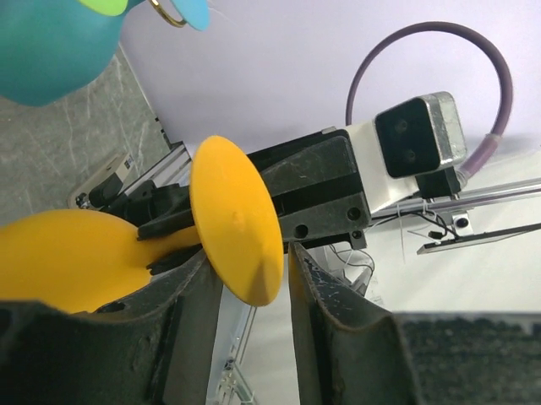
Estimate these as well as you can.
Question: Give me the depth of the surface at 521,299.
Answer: 1045 mm.

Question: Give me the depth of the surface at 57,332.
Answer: 37 mm.

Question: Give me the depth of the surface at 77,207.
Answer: 506 mm.

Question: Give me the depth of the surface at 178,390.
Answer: 82 mm.

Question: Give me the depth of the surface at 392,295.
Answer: 1092 mm.

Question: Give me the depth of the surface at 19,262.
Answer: 136 mm.

